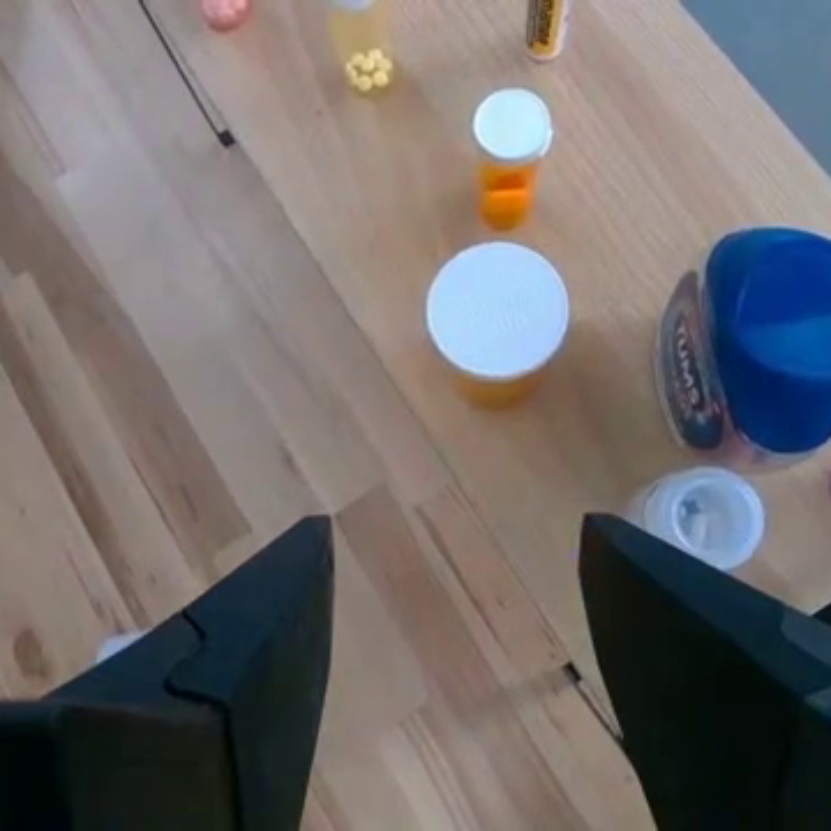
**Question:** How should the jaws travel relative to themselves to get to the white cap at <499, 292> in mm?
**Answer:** right by 22 / up by 9 / forward by 142

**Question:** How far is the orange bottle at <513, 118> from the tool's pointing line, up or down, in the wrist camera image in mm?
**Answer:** up by 62

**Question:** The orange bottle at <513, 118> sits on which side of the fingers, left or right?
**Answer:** right

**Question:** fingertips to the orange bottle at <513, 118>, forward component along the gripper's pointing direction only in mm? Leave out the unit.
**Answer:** 177

